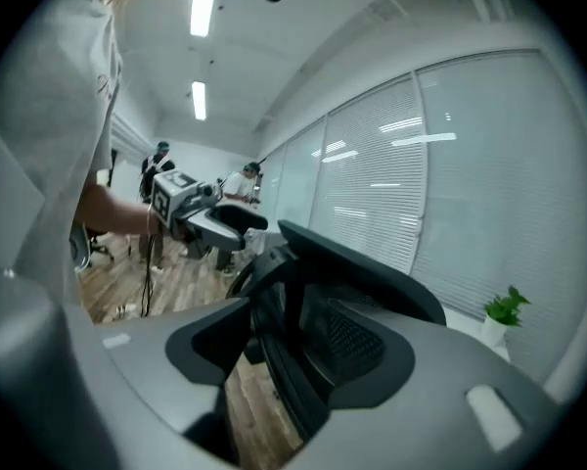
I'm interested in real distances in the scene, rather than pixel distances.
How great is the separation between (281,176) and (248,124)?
2411 mm

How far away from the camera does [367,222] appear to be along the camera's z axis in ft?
3.439

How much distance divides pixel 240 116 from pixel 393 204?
400.5cm

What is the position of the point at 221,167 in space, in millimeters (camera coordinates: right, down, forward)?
(-1997, -1863, 3635)

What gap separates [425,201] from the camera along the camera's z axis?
691 mm

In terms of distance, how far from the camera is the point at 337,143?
1.341 m

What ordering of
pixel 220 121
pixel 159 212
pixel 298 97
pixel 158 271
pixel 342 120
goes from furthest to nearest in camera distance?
pixel 220 121
pixel 298 97
pixel 158 271
pixel 342 120
pixel 159 212

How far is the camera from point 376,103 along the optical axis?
2.998 ft

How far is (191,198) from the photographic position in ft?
0.704

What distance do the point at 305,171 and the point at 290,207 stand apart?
0.541 m

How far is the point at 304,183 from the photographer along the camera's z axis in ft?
5.928

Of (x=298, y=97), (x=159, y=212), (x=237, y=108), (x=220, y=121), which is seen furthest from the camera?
(x=220, y=121)

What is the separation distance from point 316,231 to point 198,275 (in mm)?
1711

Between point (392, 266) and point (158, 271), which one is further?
point (158, 271)

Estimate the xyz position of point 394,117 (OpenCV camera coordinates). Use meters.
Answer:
(0.769, -0.868, 0.803)

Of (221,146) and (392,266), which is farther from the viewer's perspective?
(221,146)

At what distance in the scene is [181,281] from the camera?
5.096ft

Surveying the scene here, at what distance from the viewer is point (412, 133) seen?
71.5cm

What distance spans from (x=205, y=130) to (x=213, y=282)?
3.987 metres

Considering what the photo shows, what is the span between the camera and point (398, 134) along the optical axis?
2.630 ft

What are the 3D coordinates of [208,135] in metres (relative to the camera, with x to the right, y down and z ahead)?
(-2.316, -2.726, 3.234)

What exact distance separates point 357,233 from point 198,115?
11.824 feet

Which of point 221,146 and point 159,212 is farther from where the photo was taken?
point 221,146
